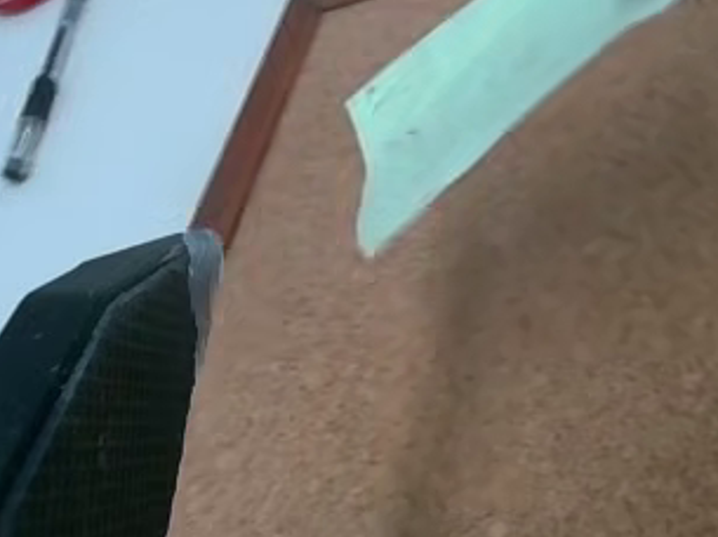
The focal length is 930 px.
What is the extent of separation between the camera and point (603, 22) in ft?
0.441

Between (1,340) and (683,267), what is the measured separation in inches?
5.31

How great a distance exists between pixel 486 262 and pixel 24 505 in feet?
0.494

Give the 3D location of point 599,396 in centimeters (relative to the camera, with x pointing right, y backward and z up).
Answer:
(4.4, -17.2, -2.4)

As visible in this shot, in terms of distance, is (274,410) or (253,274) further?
(253,274)

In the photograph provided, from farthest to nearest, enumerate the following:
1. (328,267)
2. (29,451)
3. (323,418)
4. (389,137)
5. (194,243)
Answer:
(328,267)
(323,418)
(389,137)
(194,243)
(29,451)

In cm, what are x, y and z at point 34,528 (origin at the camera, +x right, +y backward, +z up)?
(-2.2, -6.7, -1.7)

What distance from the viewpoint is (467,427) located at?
0.604 ft

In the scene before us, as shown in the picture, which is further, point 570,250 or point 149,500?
point 570,250

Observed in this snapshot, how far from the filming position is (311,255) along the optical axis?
239 millimetres

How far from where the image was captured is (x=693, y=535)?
14.8 centimetres

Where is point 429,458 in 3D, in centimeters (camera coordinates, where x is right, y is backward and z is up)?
(1.4, -18.5, -3.7)

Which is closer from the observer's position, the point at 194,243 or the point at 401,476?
the point at 194,243

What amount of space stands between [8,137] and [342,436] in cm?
29.1

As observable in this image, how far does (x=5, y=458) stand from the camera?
0.066m

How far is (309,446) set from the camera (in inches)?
8.00

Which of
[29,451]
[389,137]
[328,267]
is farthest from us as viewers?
[328,267]

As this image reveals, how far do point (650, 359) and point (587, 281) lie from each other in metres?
0.024

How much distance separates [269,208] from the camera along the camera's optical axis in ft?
0.860

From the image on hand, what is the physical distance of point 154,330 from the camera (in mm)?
89

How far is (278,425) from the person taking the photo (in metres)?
0.212

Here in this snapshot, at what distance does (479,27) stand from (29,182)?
0.895ft

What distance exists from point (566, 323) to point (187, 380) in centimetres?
10.4
